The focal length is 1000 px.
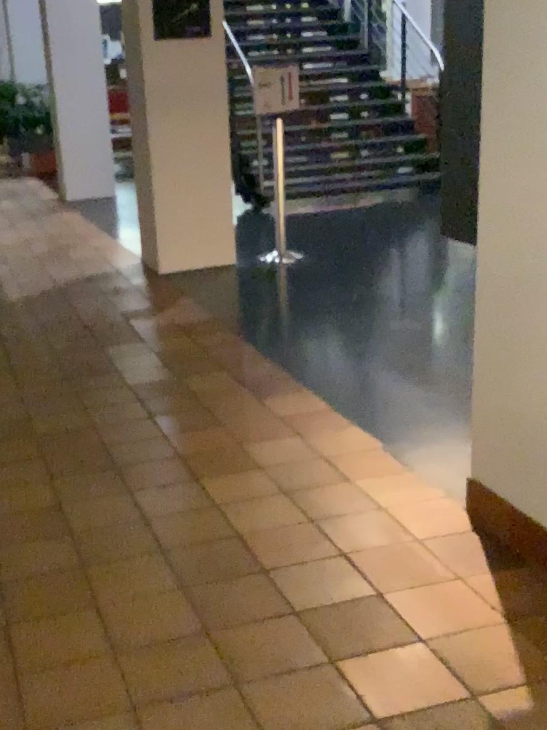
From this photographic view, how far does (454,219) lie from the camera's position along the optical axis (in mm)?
3155

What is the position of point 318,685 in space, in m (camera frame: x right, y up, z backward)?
(0.11, -0.77, -2.38)

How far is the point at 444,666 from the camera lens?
2436 mm

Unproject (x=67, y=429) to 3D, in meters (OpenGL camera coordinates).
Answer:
(-0.86, -0.27, -4.12)

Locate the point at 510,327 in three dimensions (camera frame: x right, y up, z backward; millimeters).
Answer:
(682, 109, -2947)

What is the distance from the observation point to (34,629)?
266 cm

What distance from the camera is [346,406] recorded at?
4.28 meters

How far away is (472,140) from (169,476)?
1.57 metres

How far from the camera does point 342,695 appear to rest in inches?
92.3

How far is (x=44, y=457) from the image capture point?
383cm

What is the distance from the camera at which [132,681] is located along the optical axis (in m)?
2.42

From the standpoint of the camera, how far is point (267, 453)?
150 inches

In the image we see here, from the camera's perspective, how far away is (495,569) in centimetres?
292

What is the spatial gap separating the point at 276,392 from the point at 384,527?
1414 mm
